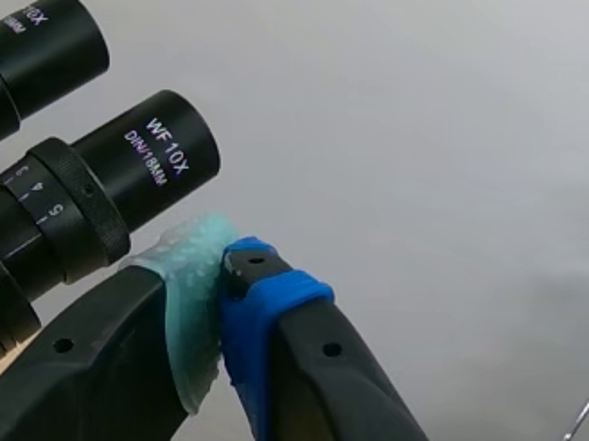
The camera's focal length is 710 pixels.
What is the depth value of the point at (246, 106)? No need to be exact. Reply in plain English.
The depth of the point at (246, 106) is 1.03 m.
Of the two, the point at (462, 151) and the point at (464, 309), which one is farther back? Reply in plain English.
Of the point at (462, 151) and the point at (464, 309), the camera is farther from the point at (464, 309).
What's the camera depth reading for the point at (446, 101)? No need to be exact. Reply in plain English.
From the lens, the point at (446, 101) is about 1.03 m away.
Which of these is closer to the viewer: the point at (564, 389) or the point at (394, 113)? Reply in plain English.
Of the point at (564, 389) and the point at (394, 113), the one in front from the camera's view is the point at (394, 113).
